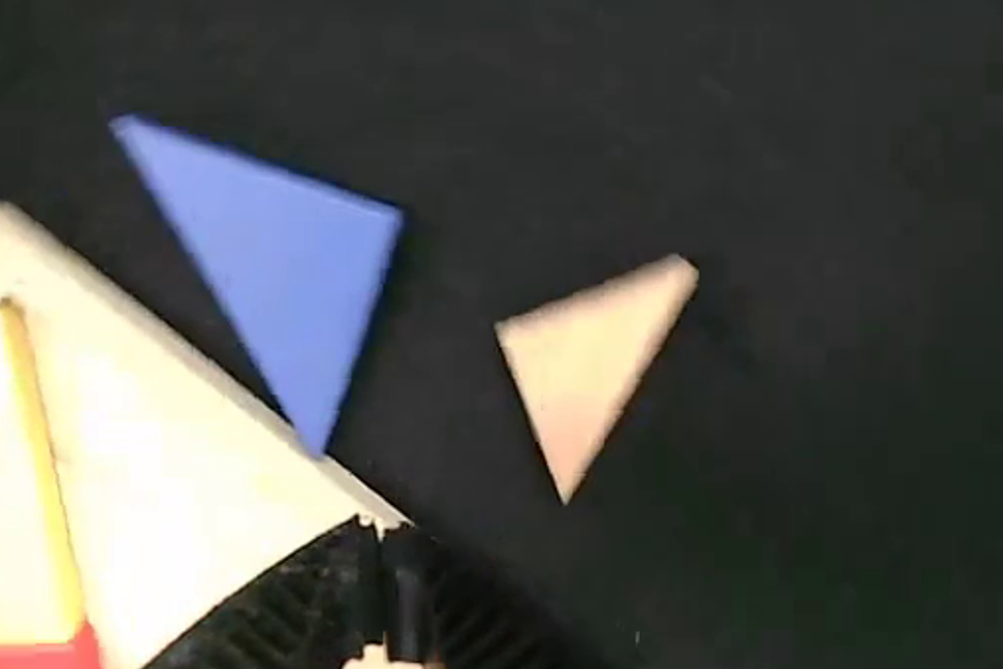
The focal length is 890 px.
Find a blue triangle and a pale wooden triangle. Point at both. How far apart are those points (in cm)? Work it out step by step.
Blue triangle: pixel (291, 249), depth ≈ 15.2 cm
Pale wooden triangle: pixel (579, 352), depth ≈ 15.7 cm
Gap in the image plane ≈ 5.3 cm
Depth gap = 15.7 − 15.2 = 0.5 cm
Distance = √(gap in the image plane² + depth gap²) = √(5.3² + 0.5²) = 5.3 cm
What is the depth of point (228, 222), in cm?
15.1
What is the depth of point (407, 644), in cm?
11.8
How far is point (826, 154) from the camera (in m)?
0.157
